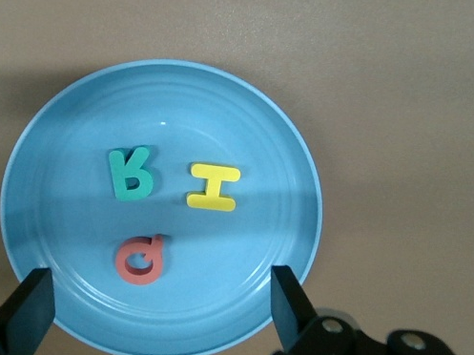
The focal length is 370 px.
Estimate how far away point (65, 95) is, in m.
0.209
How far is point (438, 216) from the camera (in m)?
0.255
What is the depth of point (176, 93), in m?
0.227
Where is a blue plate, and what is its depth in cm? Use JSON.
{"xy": [186, 111], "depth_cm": 23.2}
